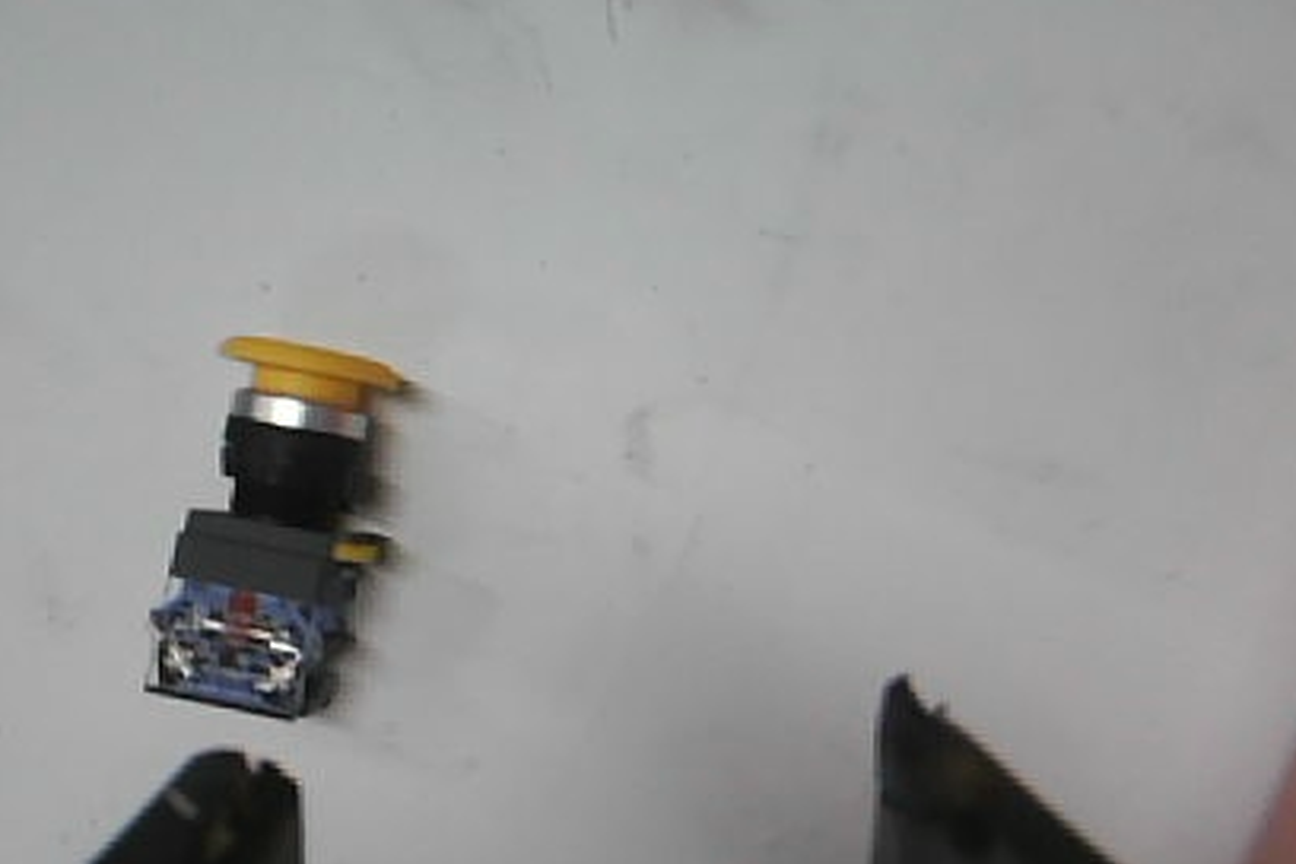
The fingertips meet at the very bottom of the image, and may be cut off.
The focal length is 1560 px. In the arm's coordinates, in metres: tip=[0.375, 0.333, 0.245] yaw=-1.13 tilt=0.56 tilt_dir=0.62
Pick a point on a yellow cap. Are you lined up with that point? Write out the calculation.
Yellow cap: pixel (325, 376)
Going straight down, the gripper lands at: (700, 769)
Gap right in the picture ≈ -0.071 m
Gap up in the picture ≈ 0.081 m
Picture right, in the arm's axes = (cos(yaw), sin(yaw)) = (cos(-1.13), sin(-1.13)) = (0.427, -0.904)
Picture up, in the arm's axes = (-sin(yaw), cos(yaw)) = (0.904, 0.427)
Move = gap right * picture right + gap up * picture up = -0.071 * (0.427, -0.904) + 0.081 * (0.904, 0.427) = (0.043, 0.099) m
New position = tip + move = (0.375, 0.333) + (0.043, 0.099) = (0.418, 0.432) m
Length of the move = sqrt(0.043^2 + 0.099^2) = 0.108 m
Lined up (within 0.02 m)? 0.108 >= 0.02, so no
